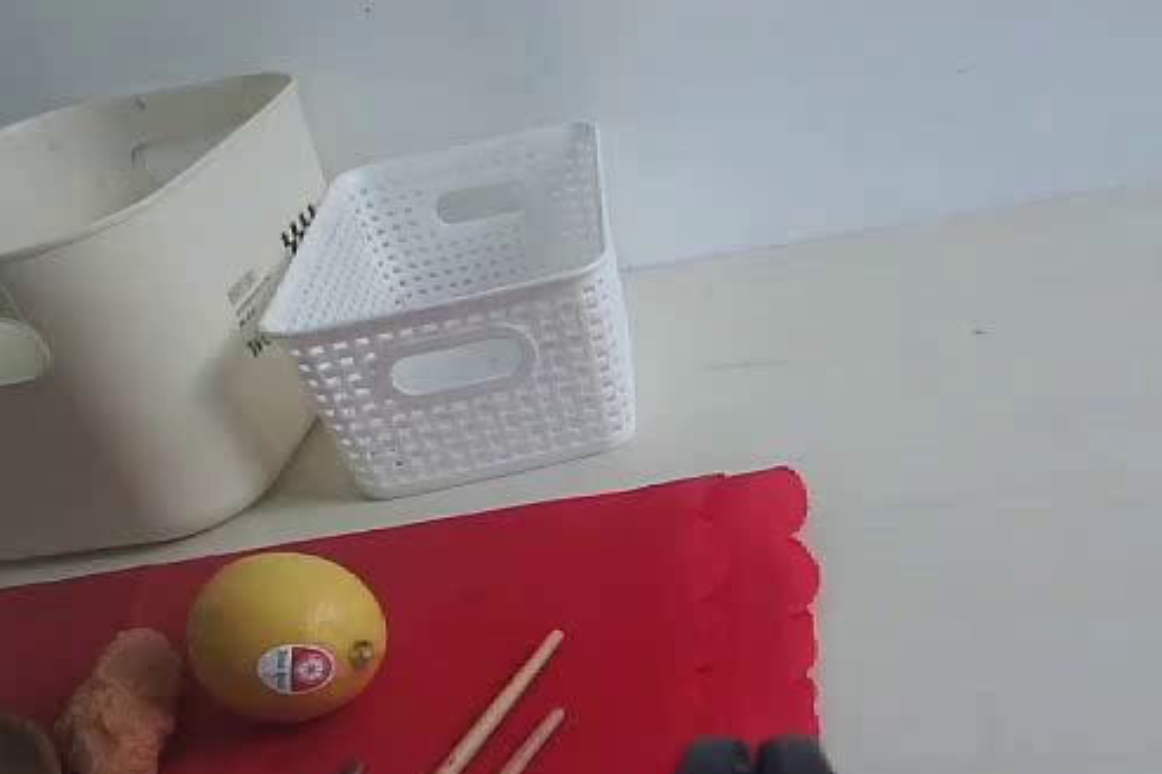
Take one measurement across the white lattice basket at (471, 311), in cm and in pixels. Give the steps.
Actual size ≈ 13.8 cm
Opposite edges: (287, 351), (621, 281)
Size in the image = sqrt((621 - 287)^2 + (351 - 281)^2) = 341 px
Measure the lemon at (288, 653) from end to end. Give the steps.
Actual size ≈ 5.7 cm
Opposite edges: (288, 551), (288, 721)
Size in the image = 721 - 551 = 170 px
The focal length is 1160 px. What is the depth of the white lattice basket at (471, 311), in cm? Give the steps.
Depth = focal length * actual size / size in the image = 1160 * 13.8 / 341 = 46.9 cm
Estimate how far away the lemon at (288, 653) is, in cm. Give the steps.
Depth = focal length * actual size / size in the image = 1160 * 5.7 / 170 = 38.9 cm
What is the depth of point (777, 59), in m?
0.62
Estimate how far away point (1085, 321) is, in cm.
54.6
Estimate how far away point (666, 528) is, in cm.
44.3
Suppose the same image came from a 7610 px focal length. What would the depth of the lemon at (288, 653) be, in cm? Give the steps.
Depth = focal length * actual size / size in the image = 7610 * 5.7 / 170 = 255.2 cm
